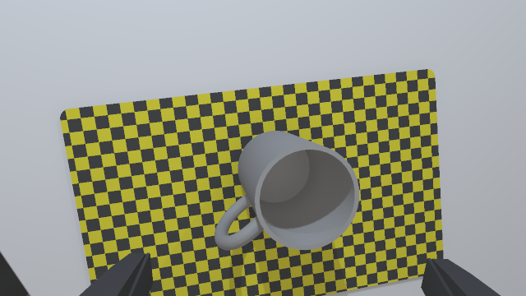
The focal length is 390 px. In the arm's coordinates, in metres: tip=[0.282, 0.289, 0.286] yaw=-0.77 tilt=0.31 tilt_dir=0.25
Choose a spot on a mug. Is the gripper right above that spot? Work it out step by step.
Mug: at (292, 193)
Going straight down, the gripper lands at: (235, 168)
Error right in the picture ~ 0.050 m
Error up in the picture ~ -0.023 m
Picture right, in the arm's axes = (cos(yaw), sin(yaw)) = (cos(-0.77), sin(-0.77)) = (0.718, -0.696)
Picture up, in the arm's axes = (-sin(yaw), cos(yaw)) = (0.696, 0.718)
Move = error right * picture right + error up * picture up = 0.050 * (0.718, -0.696) + (-0.023) * (0.696, 0.718) = (0.020, -0.051) m
Goal = tip + move = (0.282, 0.289) + (0.020, -0.051) = (0.302, 0.238) m
Length of the move = sqrt(0.020**2 + (-0.051)**2) = 0.055 m
Lined up (within 0.02 m)? 0.055 >= 0.02, so no
